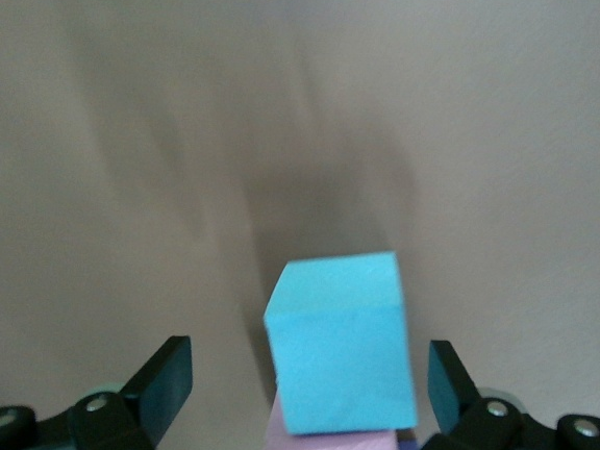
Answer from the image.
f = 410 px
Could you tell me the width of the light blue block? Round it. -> 6 cm.
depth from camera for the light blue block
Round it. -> 16 cm.
